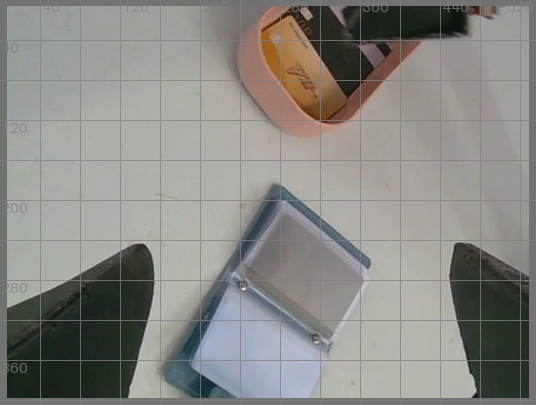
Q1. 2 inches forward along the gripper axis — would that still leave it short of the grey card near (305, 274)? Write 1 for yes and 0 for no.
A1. 1

